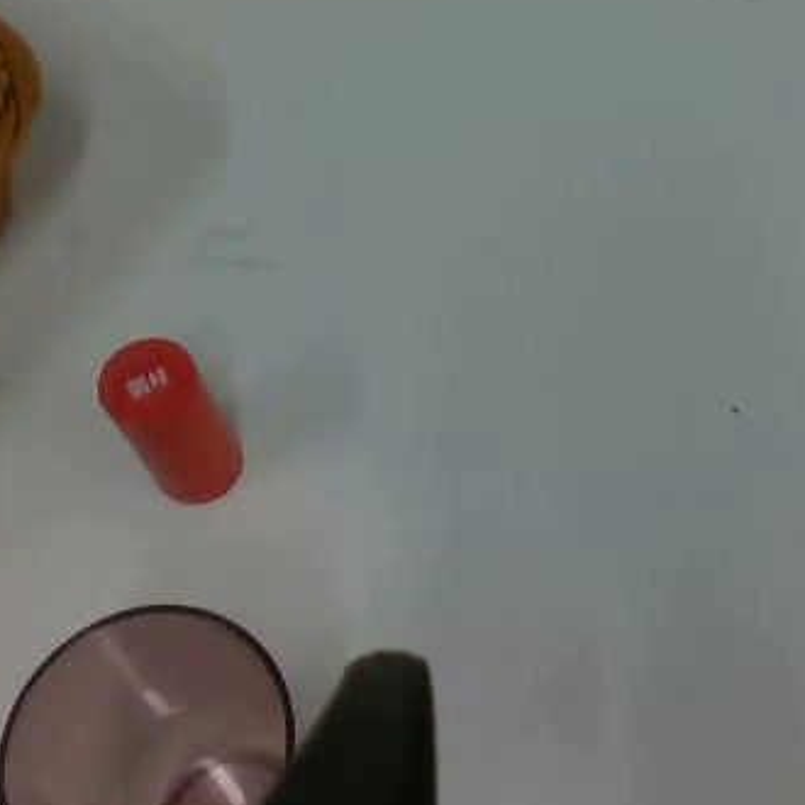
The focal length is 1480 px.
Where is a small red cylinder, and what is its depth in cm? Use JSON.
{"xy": [171, 420], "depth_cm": 43.6}
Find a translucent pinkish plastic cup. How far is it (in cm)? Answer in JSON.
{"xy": [147, 757], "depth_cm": 42.0}
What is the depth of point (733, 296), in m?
0.510
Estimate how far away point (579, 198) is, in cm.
53.4
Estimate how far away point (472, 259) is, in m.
0.524
